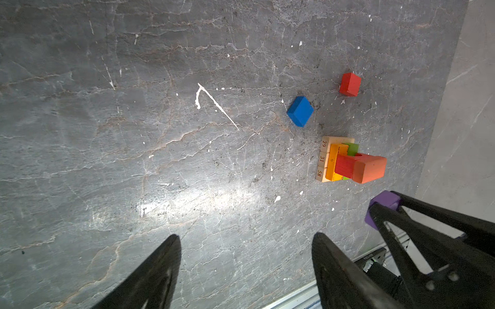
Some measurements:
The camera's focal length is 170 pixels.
Q1. When the red cube near x=351, y=80 is dragged toward the photo's centre, which side of it trails, left or right?
[A] right [B] left
A1. [A] right

Q2. What sign is the red cube near x=351, y=80's horizontal offset from centre if leftward counts as positive, negative or positive?
[A] negative [B] positive
A2. [A] negative

